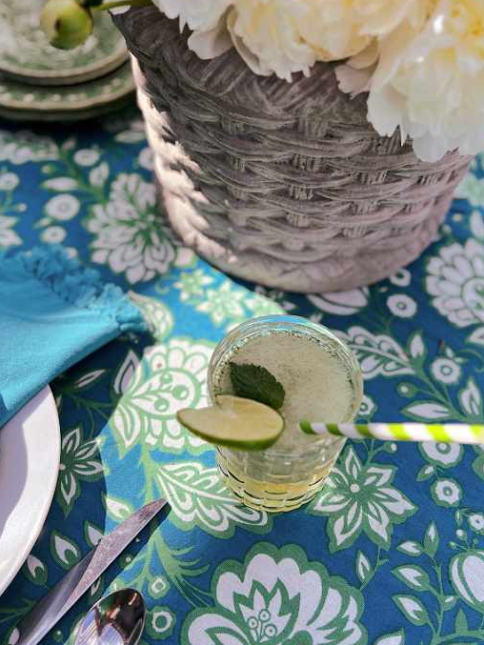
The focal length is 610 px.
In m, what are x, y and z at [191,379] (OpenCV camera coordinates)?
(-0.05, 0.05, 0.59)

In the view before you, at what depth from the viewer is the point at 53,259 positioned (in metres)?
0.64

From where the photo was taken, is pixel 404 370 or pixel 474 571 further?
pixel 404 370

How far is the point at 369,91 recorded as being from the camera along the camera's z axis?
41 centimetres

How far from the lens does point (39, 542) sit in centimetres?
49

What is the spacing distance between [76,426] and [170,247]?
0.23 m

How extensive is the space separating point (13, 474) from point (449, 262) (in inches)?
19.8

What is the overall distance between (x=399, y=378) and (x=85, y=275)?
0.34 m

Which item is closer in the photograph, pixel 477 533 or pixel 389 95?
pixel 389 95

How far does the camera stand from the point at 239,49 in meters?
0.40

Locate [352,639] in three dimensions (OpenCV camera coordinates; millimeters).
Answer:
(83, 239, 460)

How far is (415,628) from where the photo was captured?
0.47 m

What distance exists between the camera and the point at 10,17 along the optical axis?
81 centimetres

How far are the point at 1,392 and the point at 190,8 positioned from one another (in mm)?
333

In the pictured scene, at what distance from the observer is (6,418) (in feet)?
1.65

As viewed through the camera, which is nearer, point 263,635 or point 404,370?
point 263,635

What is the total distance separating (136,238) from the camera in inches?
27.3

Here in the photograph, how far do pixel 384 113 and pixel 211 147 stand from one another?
0.17 meters

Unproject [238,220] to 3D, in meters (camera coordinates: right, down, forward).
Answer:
(0.00, -0.09, 0.57)

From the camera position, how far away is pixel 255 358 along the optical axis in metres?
0.51

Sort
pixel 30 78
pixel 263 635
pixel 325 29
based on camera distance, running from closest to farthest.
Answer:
pixel 325 29
pixel 263 635
pixel 30 78

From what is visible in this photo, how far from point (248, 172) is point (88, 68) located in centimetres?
36

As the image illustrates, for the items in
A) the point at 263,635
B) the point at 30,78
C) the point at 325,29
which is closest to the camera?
the point at 325,29
